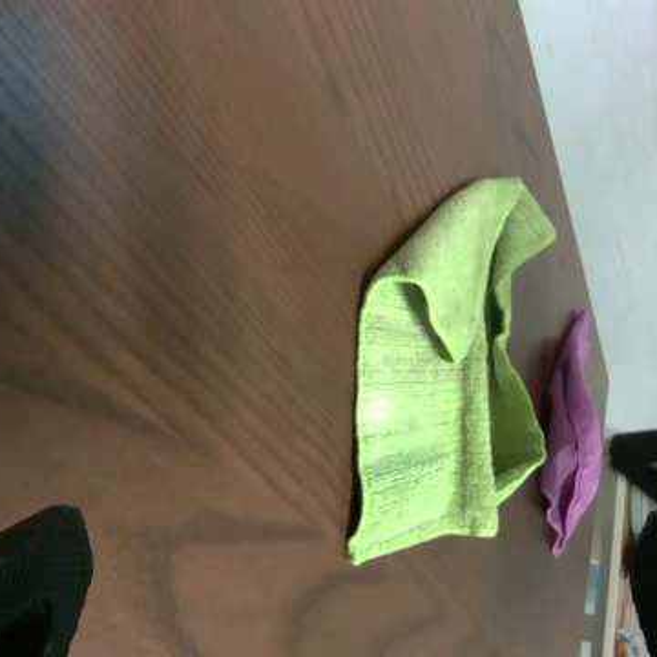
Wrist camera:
the green cloth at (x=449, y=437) offset from the jaw tips along pointing direction ... 25.0 cm
L/R offset from the gripper to the green cloth ... Right 6.3 cm
